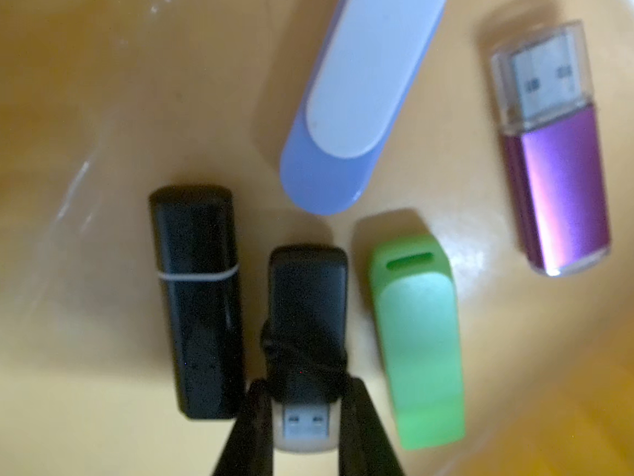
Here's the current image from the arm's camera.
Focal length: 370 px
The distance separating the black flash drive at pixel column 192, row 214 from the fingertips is 5 cm.
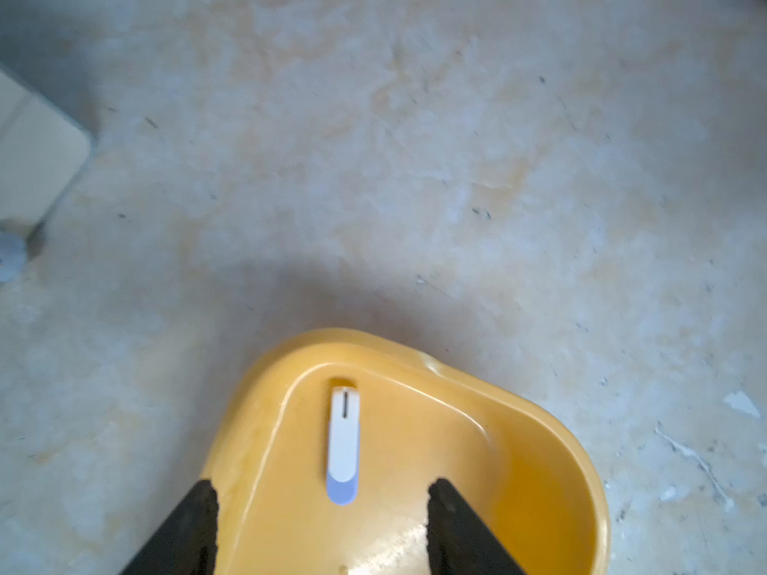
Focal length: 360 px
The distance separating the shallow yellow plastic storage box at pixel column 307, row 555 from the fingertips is 14 cm.
